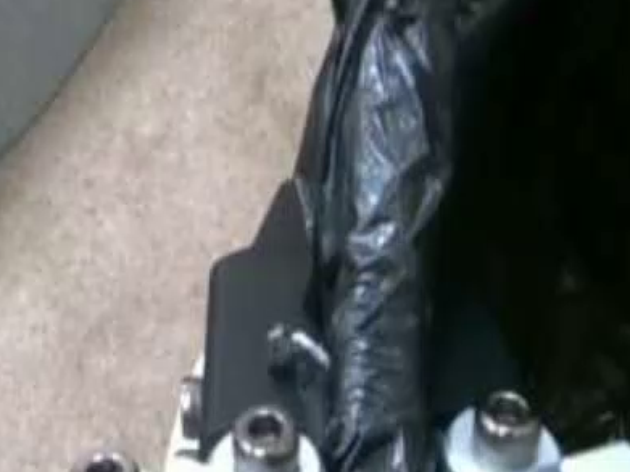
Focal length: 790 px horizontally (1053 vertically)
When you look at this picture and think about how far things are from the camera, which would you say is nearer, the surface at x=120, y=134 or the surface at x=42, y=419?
The surface at x=42, y=419
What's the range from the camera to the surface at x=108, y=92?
697 millimetres
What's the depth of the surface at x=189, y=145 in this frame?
650 millimetres
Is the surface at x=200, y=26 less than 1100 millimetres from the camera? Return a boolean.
True
